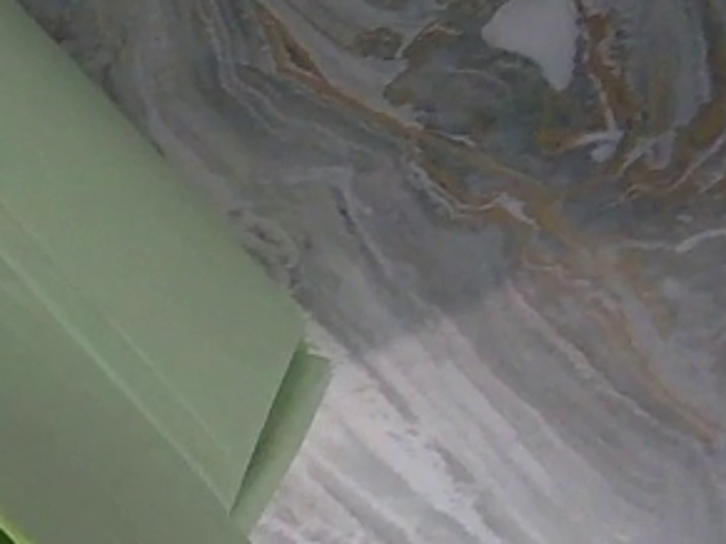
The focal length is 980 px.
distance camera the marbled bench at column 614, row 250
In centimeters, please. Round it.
Looks like 23 centimeters.
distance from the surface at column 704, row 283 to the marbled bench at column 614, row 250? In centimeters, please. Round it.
I get 2 centimeters.
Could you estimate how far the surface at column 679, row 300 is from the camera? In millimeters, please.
228 millimeters.
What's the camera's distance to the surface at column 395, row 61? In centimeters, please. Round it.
That's 22 centimeters.
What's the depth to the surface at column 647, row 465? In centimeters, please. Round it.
I'd say 23 centimeters.
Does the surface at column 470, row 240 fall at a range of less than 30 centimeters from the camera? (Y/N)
Y.
